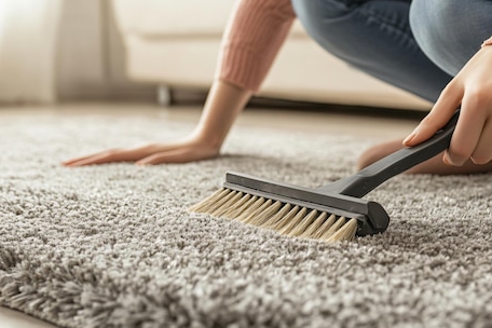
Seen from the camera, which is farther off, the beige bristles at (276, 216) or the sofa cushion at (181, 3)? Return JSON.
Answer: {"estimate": "sofa cushion"}
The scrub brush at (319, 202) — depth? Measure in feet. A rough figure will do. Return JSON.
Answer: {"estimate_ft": 4}
